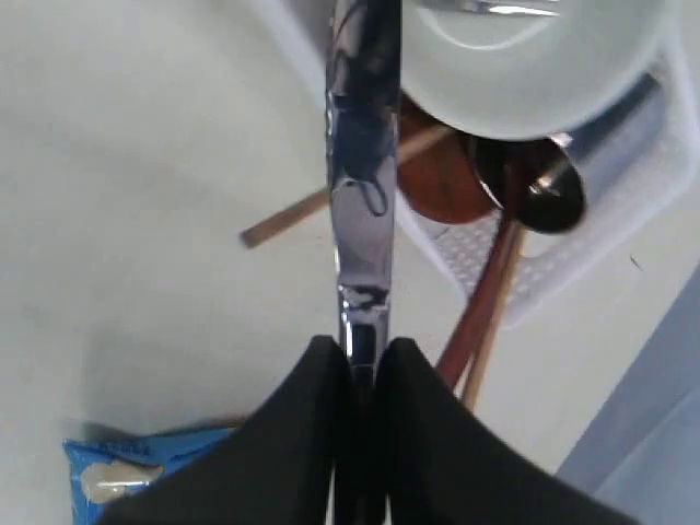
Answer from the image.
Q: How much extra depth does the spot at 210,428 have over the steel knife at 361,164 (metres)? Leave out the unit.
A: 0.257
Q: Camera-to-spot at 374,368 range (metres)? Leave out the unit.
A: 0.105
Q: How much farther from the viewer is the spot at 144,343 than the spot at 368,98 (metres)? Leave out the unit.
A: 0.221
